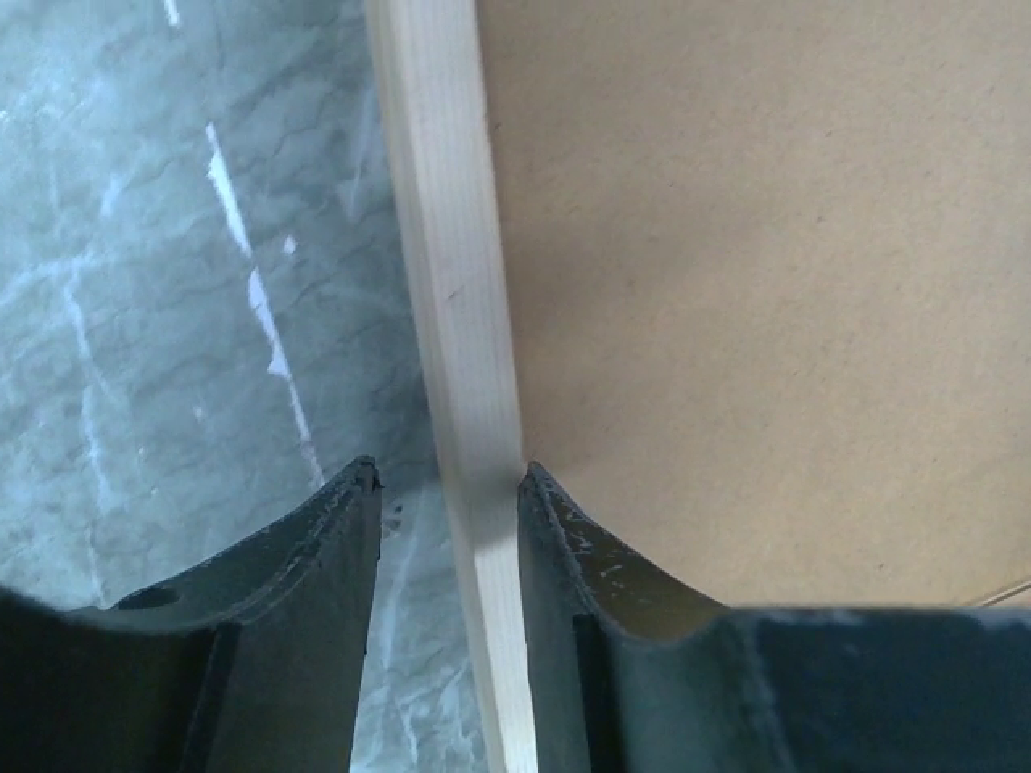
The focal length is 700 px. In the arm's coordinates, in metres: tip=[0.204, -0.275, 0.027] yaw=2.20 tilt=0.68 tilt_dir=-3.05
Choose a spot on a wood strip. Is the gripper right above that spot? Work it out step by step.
Wood strip: pixel (426, 36)
Going straight down, the gripper lands at: (445, 467)
Gap right in the picture ≈ -0.005 m
Gap up in the picture ≈ 0.084 m
Picture right, in the arm's axes = (cos(yaw), sin(yaw)) = (cos(2.20), sin(2.20)) = (-0.589, 0.808)
Picture up, in the arm's axes = (-sin(yaw), cos(yaw)) = (-0.808, -0.589)
Move = gap right × picture right + gap up × picture up = -0.005 × (-0.589, 0.808) + 0.084 × (-0.808, -0.589) = (-0.065, -0.054) m
Goal = tip + move = (0.204, -0.275) + (-0.065, -0.054) = (0.139, -0.329) m
Distance to move = √((-0.065)² + (-0.054)²) = 0.085 m
Lined up (within 0.02 m)? 0.085 ≥ 0.02, so no
